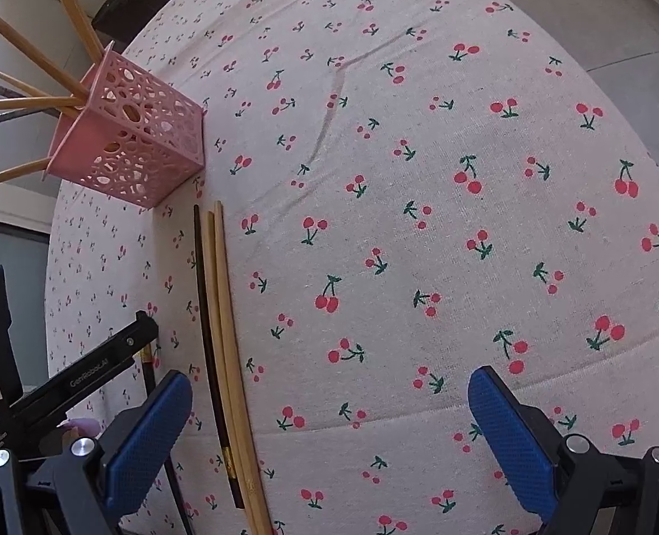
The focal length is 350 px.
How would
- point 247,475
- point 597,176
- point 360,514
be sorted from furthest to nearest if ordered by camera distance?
1. point 247,475
2. point 360,514
3. point 597,176

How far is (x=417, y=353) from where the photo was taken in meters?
0.140

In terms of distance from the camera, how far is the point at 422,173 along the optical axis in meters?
0.153

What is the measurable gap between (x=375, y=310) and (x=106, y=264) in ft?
0.892

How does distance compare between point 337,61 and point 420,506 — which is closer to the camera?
point 420,506

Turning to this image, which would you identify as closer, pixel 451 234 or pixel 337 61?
pixel 451 234

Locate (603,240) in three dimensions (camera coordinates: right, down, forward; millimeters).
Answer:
(112, -12, 108)

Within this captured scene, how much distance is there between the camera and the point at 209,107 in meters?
0.242

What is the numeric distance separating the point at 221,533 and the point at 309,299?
176 mm

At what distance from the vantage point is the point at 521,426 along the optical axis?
0.073 metres

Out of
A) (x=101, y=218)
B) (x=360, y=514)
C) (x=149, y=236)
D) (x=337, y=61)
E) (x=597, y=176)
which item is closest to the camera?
(x=597, y=176)

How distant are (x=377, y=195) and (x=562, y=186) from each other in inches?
3.42

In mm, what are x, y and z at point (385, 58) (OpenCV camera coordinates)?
(32, -122, 173)

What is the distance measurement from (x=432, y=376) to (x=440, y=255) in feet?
0.169

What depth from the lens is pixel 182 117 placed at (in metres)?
0.221

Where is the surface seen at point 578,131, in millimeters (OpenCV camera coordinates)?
(112, -62, 117)

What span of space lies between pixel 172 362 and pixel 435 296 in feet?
0.584

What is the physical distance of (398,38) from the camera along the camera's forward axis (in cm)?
17.1

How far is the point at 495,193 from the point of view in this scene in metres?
0.135

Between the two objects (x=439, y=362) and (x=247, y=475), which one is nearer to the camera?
(x=439, y=362)

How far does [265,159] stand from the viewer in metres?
0.200

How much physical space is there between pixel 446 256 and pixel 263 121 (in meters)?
0.146

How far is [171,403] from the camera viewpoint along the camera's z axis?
9.3 cm
